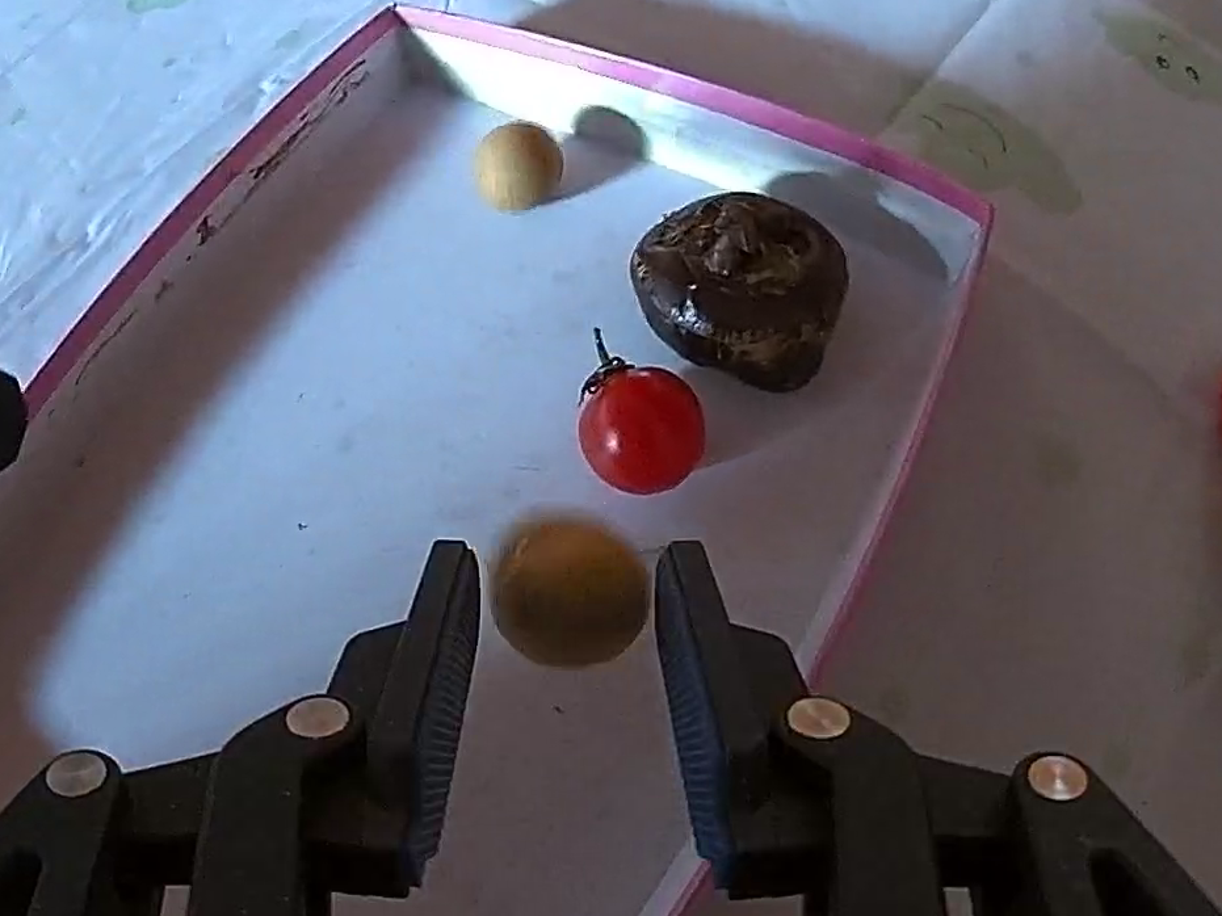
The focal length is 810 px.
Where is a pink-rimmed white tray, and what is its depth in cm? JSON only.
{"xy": [965, 274], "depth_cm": 16.2}
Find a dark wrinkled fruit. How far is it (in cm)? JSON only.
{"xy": [742, 288], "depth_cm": 16.8}
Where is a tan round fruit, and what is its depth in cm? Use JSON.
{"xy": [519, 169], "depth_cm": 20.4}
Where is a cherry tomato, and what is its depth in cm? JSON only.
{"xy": [639, 432], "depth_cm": 15.9}
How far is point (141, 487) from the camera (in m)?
0.187
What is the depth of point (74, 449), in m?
0.190
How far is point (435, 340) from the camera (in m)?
0.200
